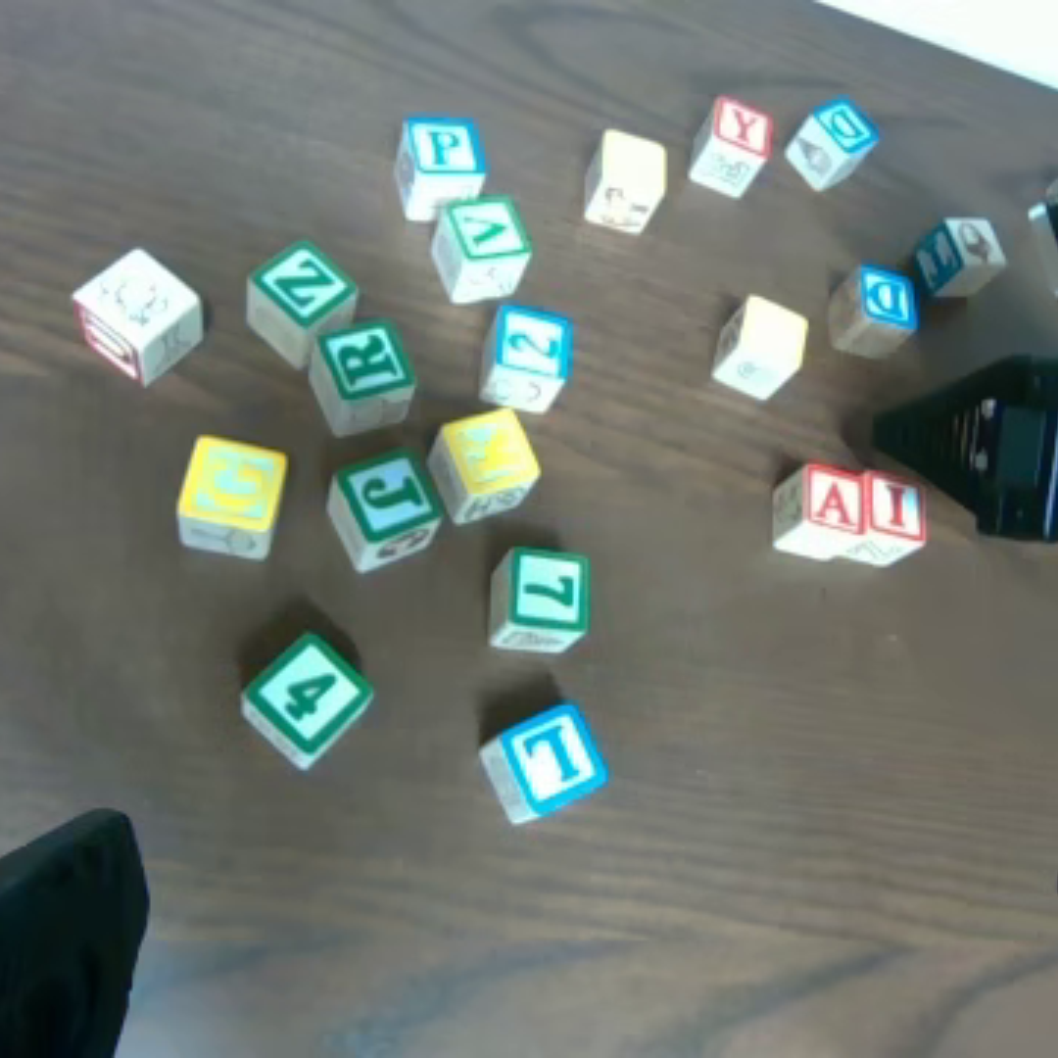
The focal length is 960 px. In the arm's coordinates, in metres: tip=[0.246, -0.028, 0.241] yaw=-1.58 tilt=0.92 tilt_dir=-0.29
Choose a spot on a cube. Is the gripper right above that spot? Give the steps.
Cube: at (824, 509)
Going straight down, the gripper lands at: (330, 923)
Gap right in the image ≈ 0.179 m
Gap up in the image ≈ 0.162 m
Image right, in the arm's axes = (cos(yaw), sin(yaw)) = (cos(-1.58), sin(-1.58)) = (-0.009, -1.000)
Image up, in the arm's axes = (-sin(yaw), cos(yaw)) = (1.000, -0.009)
Move = gap right * image right + gap up * image up = 0.179 * (-0.009, -1.000) + 0.162 * (1.000, -0.009) = (0.160, -0.180) m
New position = tip + move = (0.246, -0.028) + (0.160, -0.180) = (0.406, -0.208) m
Length of the move = sqrt(0.160^2 + (-0.180)^2) = 0.241 m
Lined up (within 0.02 m)? 0.241 >= 0.02, so no
